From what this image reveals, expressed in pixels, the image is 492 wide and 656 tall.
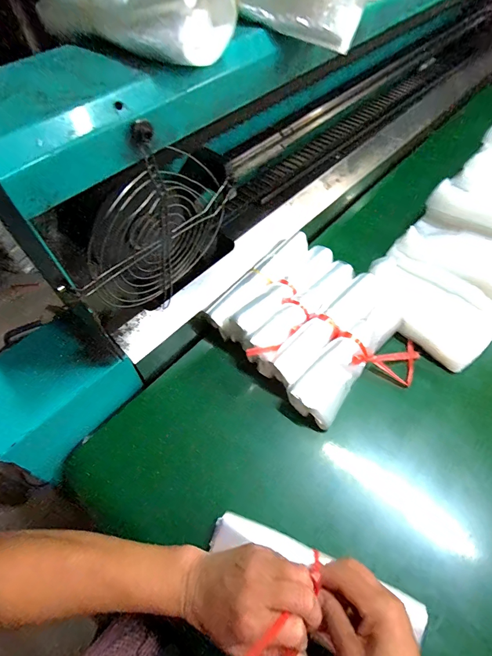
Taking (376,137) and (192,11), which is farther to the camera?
(376,137)

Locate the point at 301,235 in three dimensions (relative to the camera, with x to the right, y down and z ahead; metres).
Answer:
(0.089, -0.149, 0.546)

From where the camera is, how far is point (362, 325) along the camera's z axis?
0.46m

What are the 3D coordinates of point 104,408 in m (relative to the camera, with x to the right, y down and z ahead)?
(-0.187, 0.106, 0.447)

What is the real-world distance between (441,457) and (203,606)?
1.025 feet

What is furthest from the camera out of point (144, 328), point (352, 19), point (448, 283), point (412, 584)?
point (448, 283)

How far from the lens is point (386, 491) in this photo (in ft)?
1.30

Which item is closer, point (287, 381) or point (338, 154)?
point (287, 381)

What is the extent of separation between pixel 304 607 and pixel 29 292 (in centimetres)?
158.3

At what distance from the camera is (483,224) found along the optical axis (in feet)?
1.75

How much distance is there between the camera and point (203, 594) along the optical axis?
0.961 feet

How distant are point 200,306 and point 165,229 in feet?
0.53

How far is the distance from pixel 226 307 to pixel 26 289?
131.4cm

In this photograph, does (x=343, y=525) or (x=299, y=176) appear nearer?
(x=343, y=525)

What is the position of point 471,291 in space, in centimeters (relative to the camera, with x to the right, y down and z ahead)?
(34.8, -5.7, 52.2)

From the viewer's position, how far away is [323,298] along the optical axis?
49.0 centimetres

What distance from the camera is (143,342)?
45.2cm

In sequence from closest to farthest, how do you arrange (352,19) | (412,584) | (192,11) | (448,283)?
(192,11) → (352,19) → (412,584) → (448,283)

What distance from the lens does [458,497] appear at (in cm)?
38.9

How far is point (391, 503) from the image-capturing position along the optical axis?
1.272ft

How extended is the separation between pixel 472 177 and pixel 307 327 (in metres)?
0.45

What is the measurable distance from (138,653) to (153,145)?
0.56 metres

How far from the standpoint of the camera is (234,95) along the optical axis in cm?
31.5
